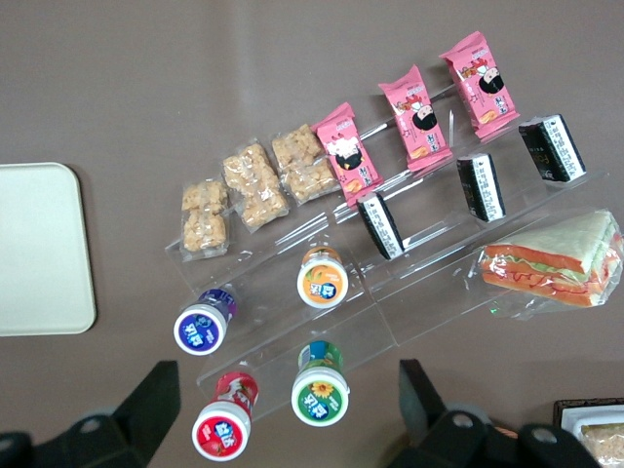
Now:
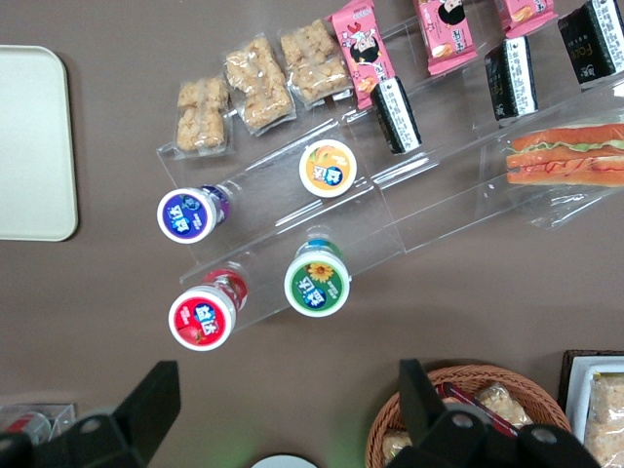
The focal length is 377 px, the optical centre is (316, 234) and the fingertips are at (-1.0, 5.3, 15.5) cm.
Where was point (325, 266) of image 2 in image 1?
[326, 384]
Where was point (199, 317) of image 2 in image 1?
[219, 433]
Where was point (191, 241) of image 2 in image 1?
[206, 353]
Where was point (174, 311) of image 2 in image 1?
[196, 429]
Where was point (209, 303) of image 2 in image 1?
[226, 421]
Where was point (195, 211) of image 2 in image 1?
[207, 327]
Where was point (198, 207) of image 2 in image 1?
[210, 324]
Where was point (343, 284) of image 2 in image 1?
[342, 397]
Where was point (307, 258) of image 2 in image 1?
[310, 378]
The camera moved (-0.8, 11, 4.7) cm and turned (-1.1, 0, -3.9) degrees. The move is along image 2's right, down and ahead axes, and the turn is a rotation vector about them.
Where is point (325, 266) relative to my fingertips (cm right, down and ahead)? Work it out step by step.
In image 1: (326, 384)
Lens distortion: small
Without the rotation = (326, 384) rotated by (1.1, 0, 3.9) degrees = (316, 376)
Shift in y = 376 − 266 = 110 px
Pixels from centre = 376 − 234 = 142 px
Depth = (focal length × move down − pixels from centre × move ahead) / shift = (377 × 11 − 142 × 4.7) / 110 = (4147 − 667.4) / 110 = 3479.6 / 110 = 31.6 cm
Right of the camera = (x − centre x) × depth / focal length = (325 − 316) × 31.6 / 377 = 0.8 cm
Down from the camera = (y − centre y) × depth / focal length = (266 − 234) × 31.6 / 377 = 2.7 cm
From the fingertips = (right, down, depth) − fingertips = (0.8, 2.7, 31.6) − (-1.0, 5.3, 15.5) = (1.8, -2.6, 16.1) cm
Is that point where the fingertips would close? no
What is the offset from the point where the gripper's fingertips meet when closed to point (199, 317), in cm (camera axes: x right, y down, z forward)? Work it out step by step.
In image 1: (219, 433)
Lens distortion: small
Without the rotation = (219, 433) rotated by (1.1, 0, 3.9) degrees = (207, 417)
Shift in y = 417 − 317 = 100 px
Pixels from centre = 417 − 234 = 183 px
Depth = (focal length × move down − pixels from centre × move ahead) / shift = (377 × 11 − 183 × 4.7) / 100 = (4147 − 860.1) / 100 = 3286.9 / 100 = 32.9 cm
Right of the camera = (x − centre x) × depth / focal length = (199 − 316) × 32.9 / 377 = -10.2 cm
Down from the camera = (y − centre y) × depth / focal length = (317 − 234) × 32.9 / 377 = 7.2 cm
From the fingertips = (right, down, depth) − fingertips = (-10.2, 7.2, 32.9) − (-1.0, 5.3, 15.5) = (-9.2, 1.9, 17.4) cm
Is that point where the fingertips would close? no
